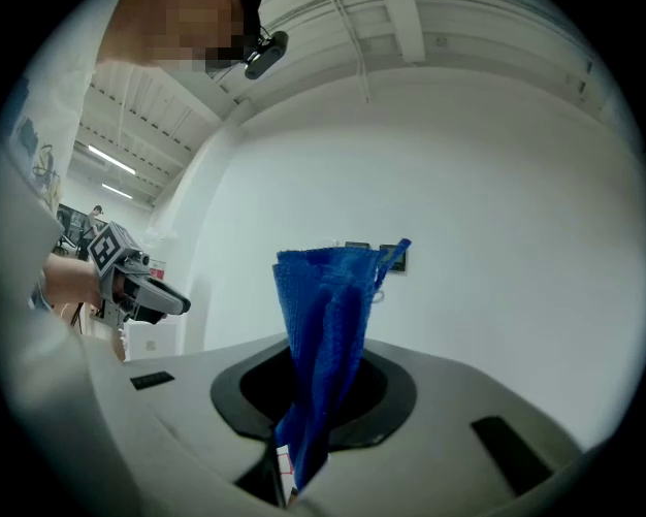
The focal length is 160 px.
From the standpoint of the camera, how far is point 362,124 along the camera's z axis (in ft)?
2.391

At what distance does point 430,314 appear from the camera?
390 mm

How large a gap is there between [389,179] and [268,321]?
2.574 ft

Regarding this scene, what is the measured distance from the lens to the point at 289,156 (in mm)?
885

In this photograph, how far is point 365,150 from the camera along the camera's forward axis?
660 mm

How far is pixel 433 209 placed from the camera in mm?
468

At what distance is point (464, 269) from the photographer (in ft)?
1.228

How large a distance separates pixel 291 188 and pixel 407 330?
2.668ft

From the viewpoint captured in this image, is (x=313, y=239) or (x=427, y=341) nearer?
(x=427, y=341)

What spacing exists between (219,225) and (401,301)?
1.169 meters

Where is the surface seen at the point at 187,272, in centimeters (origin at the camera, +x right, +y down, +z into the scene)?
(-105.1, 11.5, 98.6)

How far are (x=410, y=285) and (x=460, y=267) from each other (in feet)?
0.554

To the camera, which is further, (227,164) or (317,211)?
(227,164)

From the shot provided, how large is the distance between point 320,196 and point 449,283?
0.606 m

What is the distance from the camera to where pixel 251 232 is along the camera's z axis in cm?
83.2

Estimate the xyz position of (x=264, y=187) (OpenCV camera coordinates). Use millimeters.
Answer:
(-369, -449, 901)

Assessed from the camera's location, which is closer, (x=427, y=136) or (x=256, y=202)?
(x=427, y=136)

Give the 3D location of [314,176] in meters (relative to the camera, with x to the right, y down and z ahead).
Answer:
(-0.045, -0.414, 0.736)

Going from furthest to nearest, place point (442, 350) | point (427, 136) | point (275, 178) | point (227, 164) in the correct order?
point (227, 164) → point (275, 178) → point (427, 136) → point (442, 350)

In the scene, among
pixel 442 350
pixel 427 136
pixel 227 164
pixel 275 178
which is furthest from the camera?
pixel 227 164

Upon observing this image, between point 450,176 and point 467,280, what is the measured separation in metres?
0.397

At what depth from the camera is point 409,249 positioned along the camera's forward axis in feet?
1.565

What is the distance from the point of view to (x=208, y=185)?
3.350 ft
